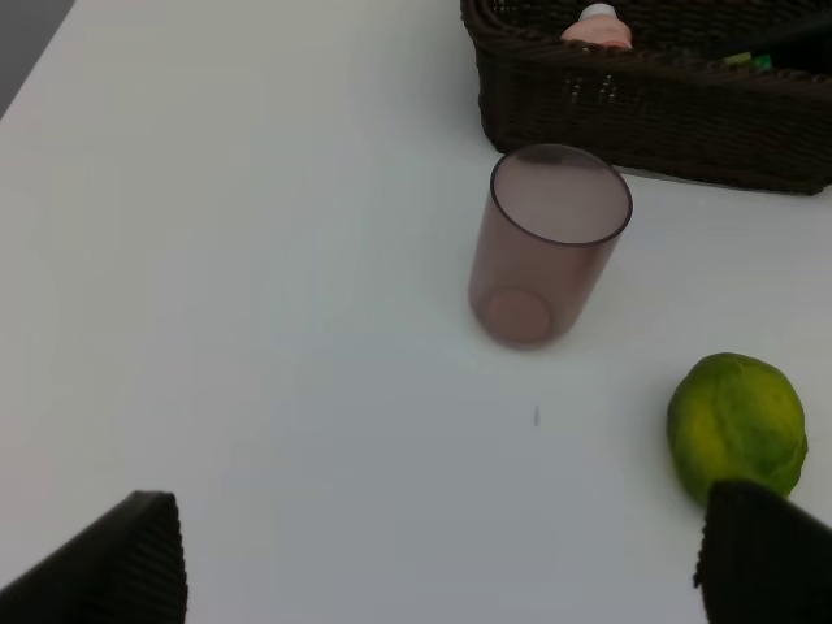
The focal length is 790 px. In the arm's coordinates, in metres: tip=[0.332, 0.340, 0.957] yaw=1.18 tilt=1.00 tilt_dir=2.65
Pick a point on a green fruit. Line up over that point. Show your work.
Green fruit: pixel (735, 412)
Where the gripper would land: below the image
Error right in the image: about 0.170 m
Error up in the image: about 0.121 m
Image right, in the arm's axes = (cos(yaw), sin(yaw)) = (cos(1.18), sin(1.18)) = (0.381, 0.925)
Image up, in the arm's axes = (-sin(yaw), cos(yaw)) = (-0.925, 0.381)
Move = error right * image right + error up * image up = 0.170 * (0.381, 0.925) + 0.121 * (-0.925, 0.381) = (-0.047, 0.203) m
New position = tip + move = (0.332, 0.340) + (-0.047, 0.203) = (0.285, 0.543) m
Length of the move = sqrt((-0.047)^2 + 0.203^2) = 0.208 m
Lined up already (within 0.02 m)? 0.208 >= 0.02, so no
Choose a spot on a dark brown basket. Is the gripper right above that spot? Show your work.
Dark brown basket: pixel (651, 107)
Where the gripper would land: below the image
Error right in the image: about 0.167 m
Error up in the image: about 0.323 m
Image right, in the arm's axes = (cos(yaw), sin(yaw)) = (cos(1.18), sin(1.18)) = (0.381, 0.925)
Image up, in the arm's axes = (-sin(yaw), cos(yaw)) = (-0.925, 0.381)
Move = error right * image right + error up * image up = 0.167 * (0.381, 0.925) + 0.323 * (-0.925, 0.381) = (-0.235, 0.278) m
New position = tip + move = (0.332, 0.340) + (-0.235, 0.278) = (0.097, 0.618) m
Length of the move = sqrt((-0.235)^2 + 0.278^2) = 0.364 m
Lined up (within 0.02 m)? 0.364 >= 0.02, so no
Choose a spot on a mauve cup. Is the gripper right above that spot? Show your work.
Mauve cup: pixel (559, 208)
Where the gripper would land: below the image
Error right in the image: about 0.096 m
Error up in the image: about 0.228 m
Image right, in the arm's axes = (cos(yaw), sin(yaw)) = (cos(1.18), sin(1.18)) = (0.381, 0.925)
Image up, in the arm's axes = (-sin(yaw), cos(yaw)) = (-0.925, 0.381)
Move = error right * image right + error up * image up = 0.096 * (0.381, 0.925) + 0.228 * (-0.925, 0.381) = (-0.174, 0.176) m
New position = tip + move = (0.332, 0.340) + (-0.174, 0.176) = (0.158, 0.516) m
Length of the move = sqrt((-0.174)^2 + 0.176^2) = 0.247 m
Lined up (within 0.02 m)? 0.247 >= 0.02, so no
